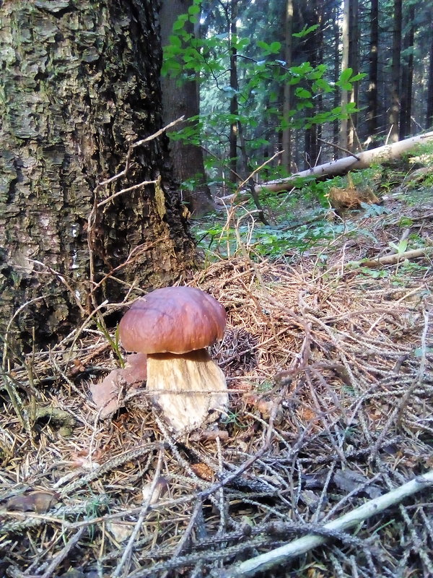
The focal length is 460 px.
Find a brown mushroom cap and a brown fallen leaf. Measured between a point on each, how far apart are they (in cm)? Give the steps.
Brown mushroom cap: pixel (172, 321), depth ≈ 38.6 cm
Brown fallen leaf: pixel (116, 384), depth ≈ 42.4 cm
Gap in the image plane ≈ 8.2 cm
Depth gap = 42.4 - 38.6 = 3.8 cm
Straight-line distance = √(gap in the image plane² + depth gap²) = √(8.2² + 3.8²) = 9.0 cm
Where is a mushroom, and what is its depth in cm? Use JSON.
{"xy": [178, 352], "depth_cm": 38.8}
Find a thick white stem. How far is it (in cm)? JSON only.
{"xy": [186, 387], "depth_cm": 41.8}
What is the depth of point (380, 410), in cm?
40.6
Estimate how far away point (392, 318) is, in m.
0.52
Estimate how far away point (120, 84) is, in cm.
49.0
